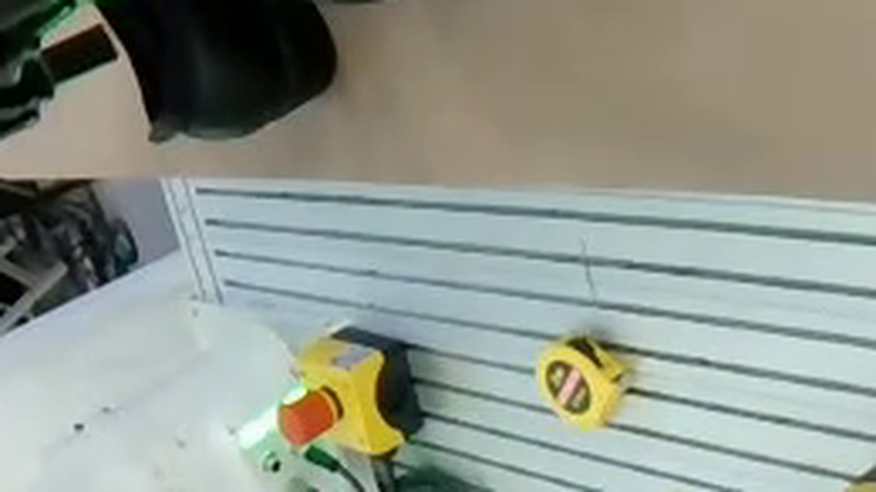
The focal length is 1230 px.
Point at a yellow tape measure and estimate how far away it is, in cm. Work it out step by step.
Location: (584, 379)
Edges: (582, 338), (582, 426)
Apparent size = 426 - 338 = 88 px
True size ≈ 6.0 cm
Distance = focal length · true size / apparent size = 1230 · 6.0 / 88 = 83.9 cm
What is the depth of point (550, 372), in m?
0.810
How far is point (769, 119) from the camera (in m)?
0.462
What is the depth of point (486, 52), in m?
0.547
